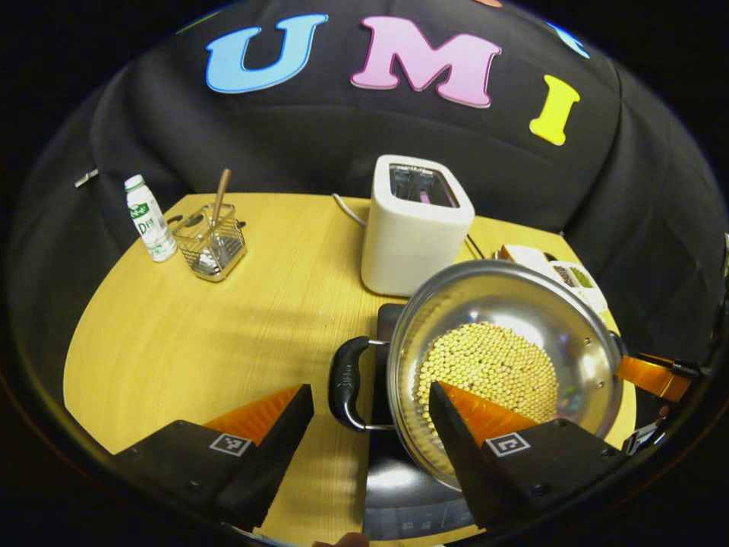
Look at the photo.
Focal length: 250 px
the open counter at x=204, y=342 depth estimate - 27.7 centimetres
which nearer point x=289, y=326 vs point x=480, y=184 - point x=289, y=326
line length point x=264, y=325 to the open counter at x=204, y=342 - 9.7 centimetres
